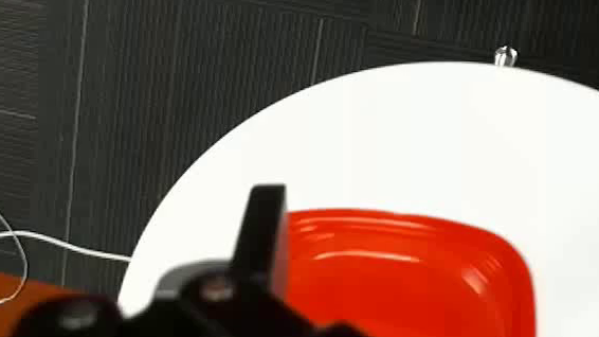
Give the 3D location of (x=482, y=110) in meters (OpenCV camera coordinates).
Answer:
(0.142, -0.045, 0.595)

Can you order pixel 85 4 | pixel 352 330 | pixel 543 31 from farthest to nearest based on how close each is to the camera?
pixel 85 4
pixel 543 31
pixel 352 330

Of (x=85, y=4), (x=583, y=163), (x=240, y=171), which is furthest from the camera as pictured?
(x=85, y=4)

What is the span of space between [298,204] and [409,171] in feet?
0.315

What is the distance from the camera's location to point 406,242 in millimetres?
616

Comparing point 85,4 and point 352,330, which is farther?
point 85,4

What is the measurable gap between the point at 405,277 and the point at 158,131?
0.966 metres

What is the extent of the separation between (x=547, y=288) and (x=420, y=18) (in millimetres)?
815

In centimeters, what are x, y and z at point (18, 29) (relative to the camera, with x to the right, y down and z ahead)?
(-53.8, -26.9, 152.0)

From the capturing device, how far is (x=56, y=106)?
1.539 metres

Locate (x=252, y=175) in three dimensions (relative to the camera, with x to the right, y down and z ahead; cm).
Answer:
(-3.8, 0.5, 64.8)

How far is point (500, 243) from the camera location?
1.989 ft

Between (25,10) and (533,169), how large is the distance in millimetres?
1191

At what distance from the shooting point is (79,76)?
1.512 metres

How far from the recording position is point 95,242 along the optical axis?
158.7 centimetres

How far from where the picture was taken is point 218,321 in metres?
0.110

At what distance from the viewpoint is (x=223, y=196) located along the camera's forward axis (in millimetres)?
656

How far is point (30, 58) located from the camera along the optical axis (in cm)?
152.9

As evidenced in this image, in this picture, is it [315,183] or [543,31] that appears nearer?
[315,183]

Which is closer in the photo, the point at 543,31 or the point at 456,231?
the point at 456,231

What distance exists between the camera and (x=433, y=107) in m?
0.604

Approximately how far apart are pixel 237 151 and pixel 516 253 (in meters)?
0.240

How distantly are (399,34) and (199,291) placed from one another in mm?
1282
